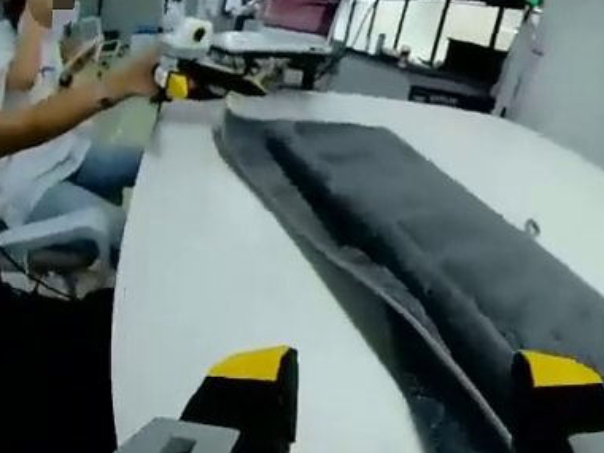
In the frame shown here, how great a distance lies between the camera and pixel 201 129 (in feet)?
1.64

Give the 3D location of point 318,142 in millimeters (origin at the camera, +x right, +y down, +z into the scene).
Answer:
(22, -122, 481)

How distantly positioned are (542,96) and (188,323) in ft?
9.82

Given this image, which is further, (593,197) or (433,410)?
(593,197)

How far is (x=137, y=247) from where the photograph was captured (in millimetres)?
256

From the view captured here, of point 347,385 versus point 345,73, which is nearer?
point 347,385

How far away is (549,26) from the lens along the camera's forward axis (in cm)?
186.8

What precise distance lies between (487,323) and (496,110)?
2763 millimetres

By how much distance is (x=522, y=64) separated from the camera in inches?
80.05

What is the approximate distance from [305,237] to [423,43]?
5088 millimetres

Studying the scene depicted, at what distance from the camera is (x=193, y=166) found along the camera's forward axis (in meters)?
0.39

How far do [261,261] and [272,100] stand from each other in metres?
0.53

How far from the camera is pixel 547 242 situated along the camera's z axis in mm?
323

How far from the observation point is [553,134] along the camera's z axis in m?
2.10

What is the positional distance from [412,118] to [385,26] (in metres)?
5.38

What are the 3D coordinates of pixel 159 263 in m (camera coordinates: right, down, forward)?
(-0.112, 0.029, 0.245)

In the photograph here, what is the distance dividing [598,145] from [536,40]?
104.2 centimetres

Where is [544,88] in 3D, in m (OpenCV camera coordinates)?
(1.938, -1.156, 2.072)

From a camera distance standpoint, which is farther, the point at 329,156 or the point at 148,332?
the point at 329,156

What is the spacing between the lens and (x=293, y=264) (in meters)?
0.26

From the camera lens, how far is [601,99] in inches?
65.75

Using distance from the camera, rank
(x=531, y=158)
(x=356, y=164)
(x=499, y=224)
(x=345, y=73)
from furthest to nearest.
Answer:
(x=345, y=73)
(x=531, y=158)
(x=356, y=164)
(x=499, y=224)

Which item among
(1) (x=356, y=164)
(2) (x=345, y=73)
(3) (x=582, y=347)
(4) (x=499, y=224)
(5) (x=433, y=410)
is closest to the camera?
(5) (x=433, y=410)
